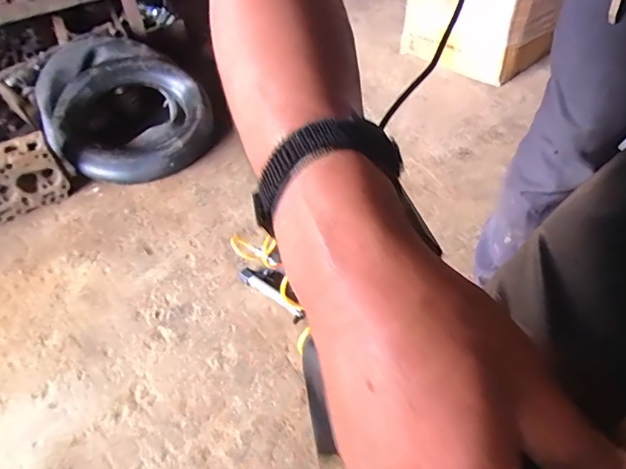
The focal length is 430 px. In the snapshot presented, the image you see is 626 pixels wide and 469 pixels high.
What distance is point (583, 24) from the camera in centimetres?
48.8

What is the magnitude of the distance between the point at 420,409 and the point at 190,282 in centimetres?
99.1

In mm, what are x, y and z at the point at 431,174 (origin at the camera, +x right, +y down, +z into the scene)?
(353, -177, 1287)

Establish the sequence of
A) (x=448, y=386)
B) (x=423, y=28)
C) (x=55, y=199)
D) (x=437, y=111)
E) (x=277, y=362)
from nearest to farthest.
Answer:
(x=448, y=386)
(x=277, y=362)
(x=55, y=199)
(x=437, y=111)
(x=423, y=28)

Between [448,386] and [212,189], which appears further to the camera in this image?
[212,189]

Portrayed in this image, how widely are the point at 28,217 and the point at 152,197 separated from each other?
1.175 feet

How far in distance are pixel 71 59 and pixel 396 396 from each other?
1591 millimetres

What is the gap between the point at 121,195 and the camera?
1.288 meters

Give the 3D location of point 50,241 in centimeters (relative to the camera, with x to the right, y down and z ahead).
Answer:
(-72.8, 2.0, 120.0)

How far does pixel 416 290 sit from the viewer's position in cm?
15.6

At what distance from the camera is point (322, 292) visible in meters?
0.172

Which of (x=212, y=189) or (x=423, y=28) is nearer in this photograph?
(x=212, y=189)

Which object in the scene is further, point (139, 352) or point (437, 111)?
point (437, 111)

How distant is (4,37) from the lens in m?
1.739

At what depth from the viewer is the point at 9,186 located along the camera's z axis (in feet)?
3.897

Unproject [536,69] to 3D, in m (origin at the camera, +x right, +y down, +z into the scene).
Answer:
(0.792, -0.582, 1.529)

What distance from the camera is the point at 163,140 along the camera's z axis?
138.2 centimetres

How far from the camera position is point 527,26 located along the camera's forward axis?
141.0cm

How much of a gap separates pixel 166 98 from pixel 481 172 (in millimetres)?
1041

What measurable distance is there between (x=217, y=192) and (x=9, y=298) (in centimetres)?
59.5

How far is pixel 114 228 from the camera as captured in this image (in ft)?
3.947

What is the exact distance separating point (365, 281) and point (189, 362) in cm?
86.7

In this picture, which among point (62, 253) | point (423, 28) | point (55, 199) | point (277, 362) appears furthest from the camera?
point (423, 28)
